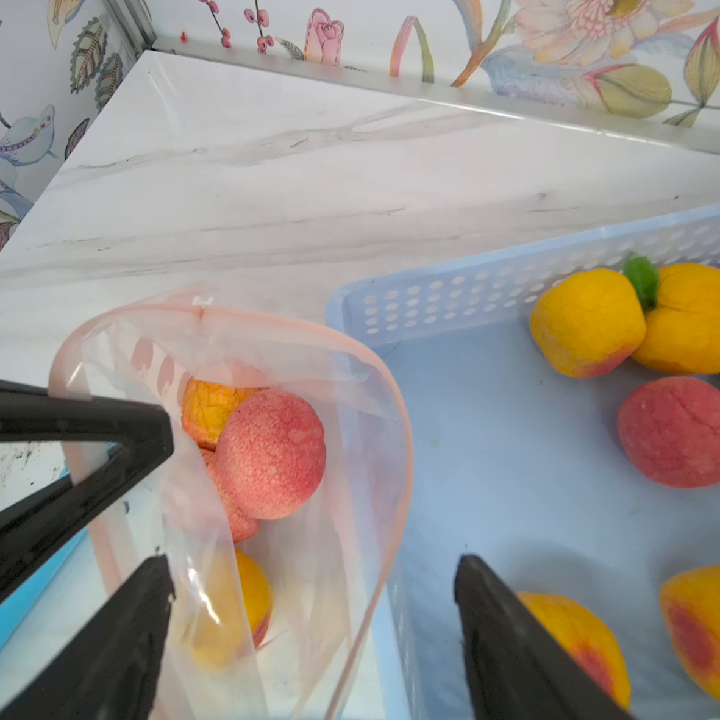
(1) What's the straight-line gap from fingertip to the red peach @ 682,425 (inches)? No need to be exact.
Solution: 10 in
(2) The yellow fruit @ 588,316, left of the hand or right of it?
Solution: Right
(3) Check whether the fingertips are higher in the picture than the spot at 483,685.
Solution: Yes
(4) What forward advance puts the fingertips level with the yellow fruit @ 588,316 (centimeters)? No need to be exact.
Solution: 17 cm
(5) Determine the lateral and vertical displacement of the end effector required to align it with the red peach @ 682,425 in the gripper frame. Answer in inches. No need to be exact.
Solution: 8 in to the right / 2 in down
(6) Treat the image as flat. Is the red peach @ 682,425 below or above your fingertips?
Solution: Above
